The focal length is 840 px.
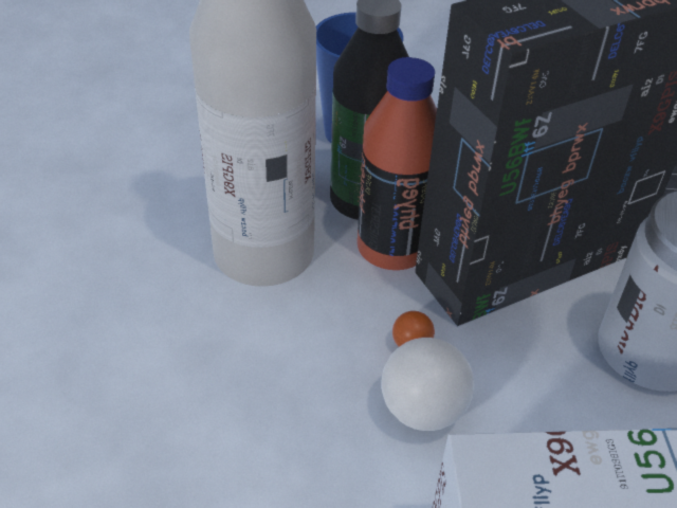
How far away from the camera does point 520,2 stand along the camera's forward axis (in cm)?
47.0

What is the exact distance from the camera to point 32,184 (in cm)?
68.1

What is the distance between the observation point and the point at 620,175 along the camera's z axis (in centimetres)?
55.9

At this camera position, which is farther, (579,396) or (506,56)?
(579,396)

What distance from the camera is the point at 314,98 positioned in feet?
1.744

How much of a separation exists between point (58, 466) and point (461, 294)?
277 mm

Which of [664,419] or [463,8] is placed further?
[664,419]

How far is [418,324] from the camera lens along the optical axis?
554 mm

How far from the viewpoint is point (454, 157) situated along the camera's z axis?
1.700 ft

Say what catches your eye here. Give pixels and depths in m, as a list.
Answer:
- ball (427, 384): 0.491 m
- bottle (397, 166): 0.556 m
- box (545, 145): 0.498 m

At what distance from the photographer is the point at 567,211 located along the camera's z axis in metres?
0.557

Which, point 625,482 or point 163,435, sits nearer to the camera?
point 625,482

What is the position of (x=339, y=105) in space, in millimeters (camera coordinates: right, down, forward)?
(0, -106, 600)

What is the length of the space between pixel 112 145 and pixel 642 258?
1.453ft

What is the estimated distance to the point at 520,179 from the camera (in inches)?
20.02

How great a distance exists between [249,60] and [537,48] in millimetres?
159

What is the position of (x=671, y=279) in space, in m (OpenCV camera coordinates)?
(0.192, 0.015, 0.487)

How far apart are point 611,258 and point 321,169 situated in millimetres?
243
